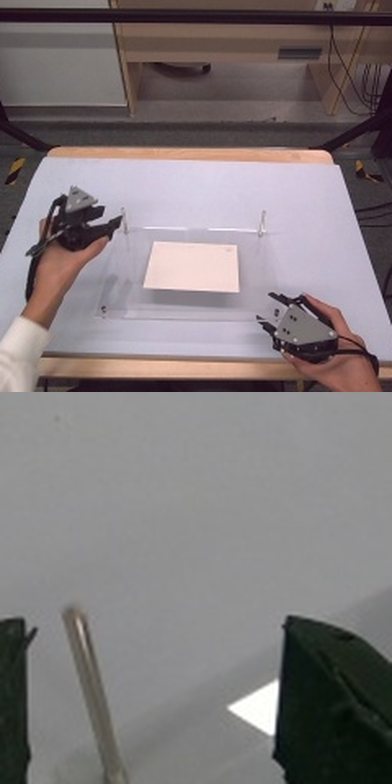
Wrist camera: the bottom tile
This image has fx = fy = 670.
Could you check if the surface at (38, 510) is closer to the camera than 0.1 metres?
Nope.
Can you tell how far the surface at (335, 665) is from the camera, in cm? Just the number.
9.2
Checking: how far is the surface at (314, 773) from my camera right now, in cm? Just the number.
9.5
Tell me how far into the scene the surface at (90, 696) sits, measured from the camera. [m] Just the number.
0.218
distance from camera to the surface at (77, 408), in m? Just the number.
0.331
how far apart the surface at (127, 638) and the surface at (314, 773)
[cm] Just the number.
15.4
